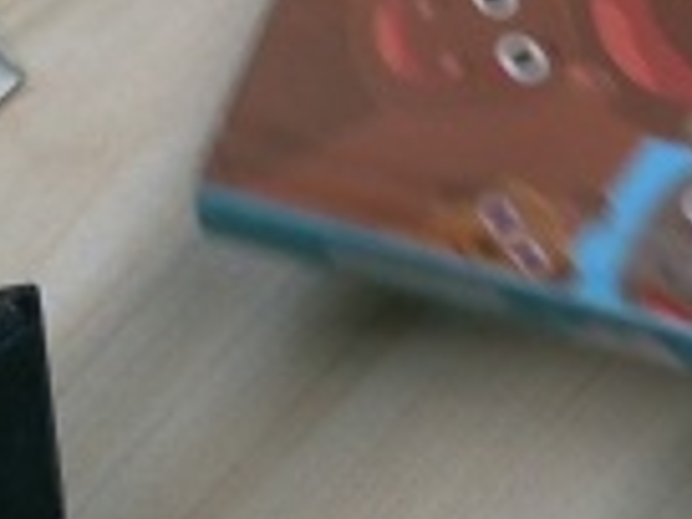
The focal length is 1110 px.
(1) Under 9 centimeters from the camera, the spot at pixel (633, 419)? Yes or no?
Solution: no
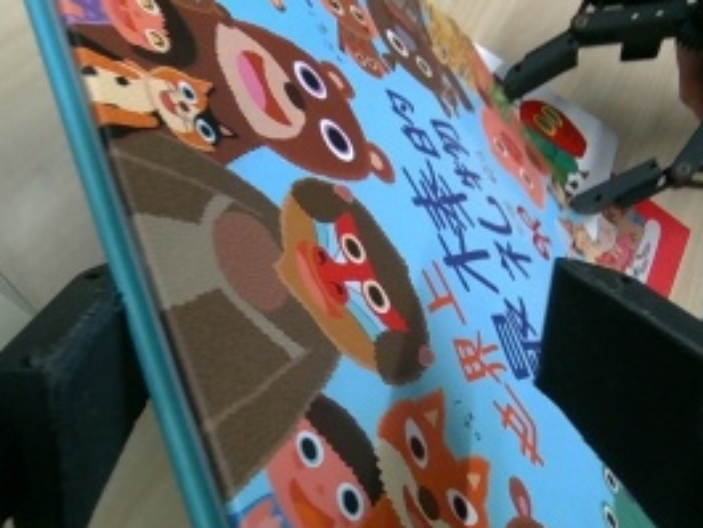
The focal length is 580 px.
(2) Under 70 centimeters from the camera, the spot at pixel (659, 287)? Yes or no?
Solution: yes
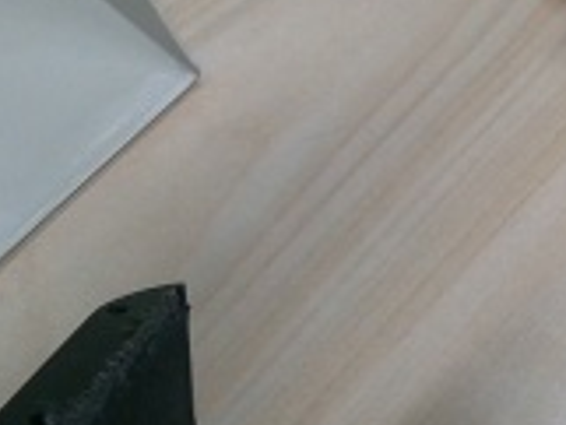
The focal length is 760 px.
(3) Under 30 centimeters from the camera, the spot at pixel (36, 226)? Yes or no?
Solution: yes
